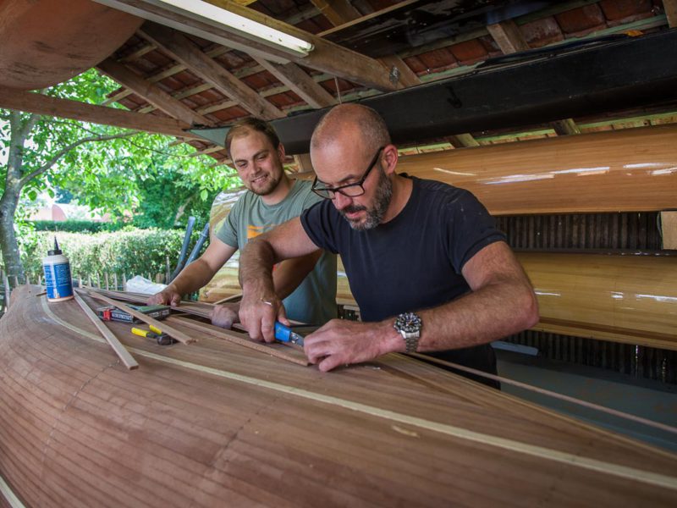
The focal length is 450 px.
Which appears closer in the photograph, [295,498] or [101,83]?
[295,498]

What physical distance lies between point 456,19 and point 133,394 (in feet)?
9.08

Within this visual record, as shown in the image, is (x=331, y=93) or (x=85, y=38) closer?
(x=85, y=38)

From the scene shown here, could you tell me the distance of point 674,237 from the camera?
283cm

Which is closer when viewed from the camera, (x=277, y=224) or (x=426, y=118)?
(x=277, y=224)

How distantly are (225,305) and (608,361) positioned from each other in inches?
137

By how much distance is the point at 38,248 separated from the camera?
401 inches

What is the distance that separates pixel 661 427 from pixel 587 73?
2.52 m

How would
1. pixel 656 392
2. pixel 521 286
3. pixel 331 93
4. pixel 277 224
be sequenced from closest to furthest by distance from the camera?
pixel 521 286, pixel 277 224, pixel 656 392, pixel 331 93

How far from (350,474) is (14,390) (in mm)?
1523

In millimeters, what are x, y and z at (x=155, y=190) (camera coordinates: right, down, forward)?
(-9247, -3225, 22594)

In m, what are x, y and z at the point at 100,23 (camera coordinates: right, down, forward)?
(-1.53, -1.49, 2.88)

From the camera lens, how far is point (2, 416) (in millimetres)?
1688

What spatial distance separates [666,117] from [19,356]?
4.84 metres

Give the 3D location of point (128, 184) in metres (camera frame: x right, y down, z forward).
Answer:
(-5.11, -1.68, 10.88)

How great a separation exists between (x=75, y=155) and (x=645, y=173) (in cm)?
1020

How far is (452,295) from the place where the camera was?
1.89 m

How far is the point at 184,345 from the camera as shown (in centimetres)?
186

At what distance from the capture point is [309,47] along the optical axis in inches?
114

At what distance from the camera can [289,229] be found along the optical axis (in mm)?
2455

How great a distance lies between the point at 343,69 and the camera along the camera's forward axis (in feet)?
10.4

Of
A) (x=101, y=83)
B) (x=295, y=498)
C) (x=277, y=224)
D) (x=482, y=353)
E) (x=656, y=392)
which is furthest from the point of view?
(x=101, y=83)

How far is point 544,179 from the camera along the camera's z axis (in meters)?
3.36
